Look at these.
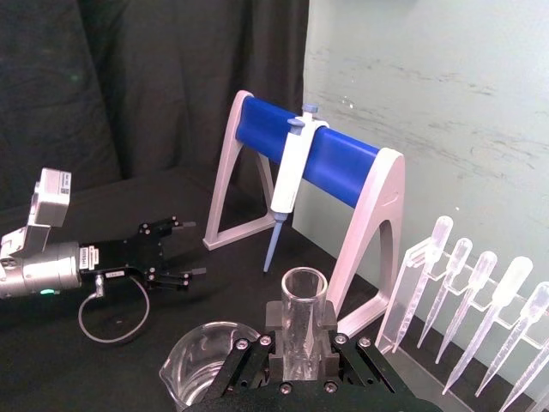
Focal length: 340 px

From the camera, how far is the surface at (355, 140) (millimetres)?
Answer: 378 mm
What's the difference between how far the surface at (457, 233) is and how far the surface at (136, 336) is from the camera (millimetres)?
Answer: 276 mm
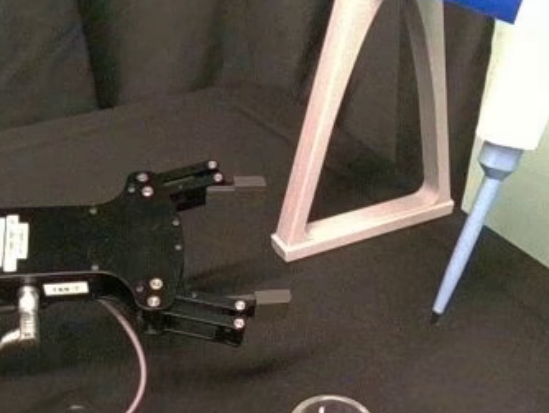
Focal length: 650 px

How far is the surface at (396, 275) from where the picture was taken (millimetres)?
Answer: 493 mm
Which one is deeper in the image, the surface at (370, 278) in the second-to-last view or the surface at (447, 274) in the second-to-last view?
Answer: the surface at (370, 278) in the second-to-last view
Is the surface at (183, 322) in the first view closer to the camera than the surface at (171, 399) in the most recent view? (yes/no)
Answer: no
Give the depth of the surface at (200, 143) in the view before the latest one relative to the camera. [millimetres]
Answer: 900 mm
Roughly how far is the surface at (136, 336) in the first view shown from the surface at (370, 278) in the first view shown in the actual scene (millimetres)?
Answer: 680 mm
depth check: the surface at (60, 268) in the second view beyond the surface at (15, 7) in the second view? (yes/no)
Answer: no
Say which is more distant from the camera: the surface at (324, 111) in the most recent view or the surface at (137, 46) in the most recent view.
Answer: the surface at (137, 46) in the most recent view
